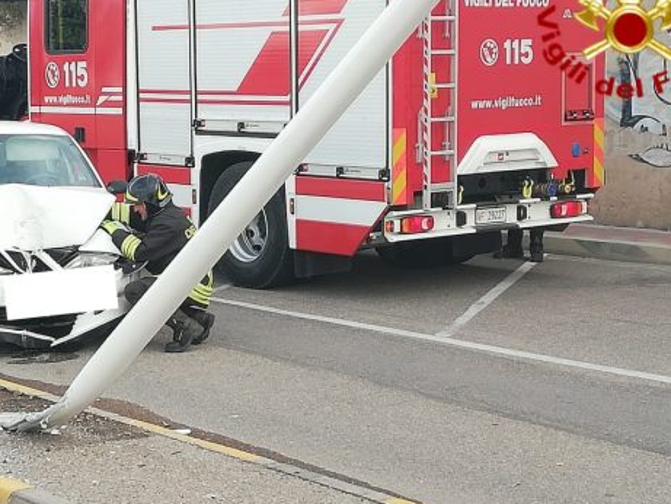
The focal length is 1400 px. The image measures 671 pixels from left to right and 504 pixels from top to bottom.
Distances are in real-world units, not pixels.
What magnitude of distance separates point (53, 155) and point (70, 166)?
0.19m

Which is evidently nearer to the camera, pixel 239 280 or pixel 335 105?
pixel 335 105

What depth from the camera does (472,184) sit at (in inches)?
476

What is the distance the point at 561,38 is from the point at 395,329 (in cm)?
332

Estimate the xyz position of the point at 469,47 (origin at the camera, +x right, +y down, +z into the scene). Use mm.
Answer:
(1113, -1704, 11729)

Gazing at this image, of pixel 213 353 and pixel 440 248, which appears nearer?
pixel 213 353

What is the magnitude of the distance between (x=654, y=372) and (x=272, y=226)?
4.24m

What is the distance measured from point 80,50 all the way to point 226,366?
5750 mm

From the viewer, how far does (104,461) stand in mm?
6625

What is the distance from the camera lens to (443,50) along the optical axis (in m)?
11.6

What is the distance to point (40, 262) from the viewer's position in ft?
30.6

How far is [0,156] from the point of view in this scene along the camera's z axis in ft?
35.5

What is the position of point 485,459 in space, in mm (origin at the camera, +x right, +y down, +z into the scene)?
(761, 1056, 7169)

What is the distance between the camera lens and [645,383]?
893cm

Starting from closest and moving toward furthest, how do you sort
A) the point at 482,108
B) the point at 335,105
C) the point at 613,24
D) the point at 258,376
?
the point at 335,105 → the point at 258,376 → the point at 482,108 → the point at 613,24

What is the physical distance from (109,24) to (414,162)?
156 inches

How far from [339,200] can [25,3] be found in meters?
5.32

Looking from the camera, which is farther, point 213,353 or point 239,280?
point 239,280

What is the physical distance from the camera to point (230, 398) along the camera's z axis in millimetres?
8525

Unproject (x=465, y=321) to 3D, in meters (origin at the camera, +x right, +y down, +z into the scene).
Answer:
(1.03, 0.55, 11.16)

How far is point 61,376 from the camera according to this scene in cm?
913

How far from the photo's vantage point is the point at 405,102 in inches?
447

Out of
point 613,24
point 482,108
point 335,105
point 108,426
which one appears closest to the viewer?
point 335,105
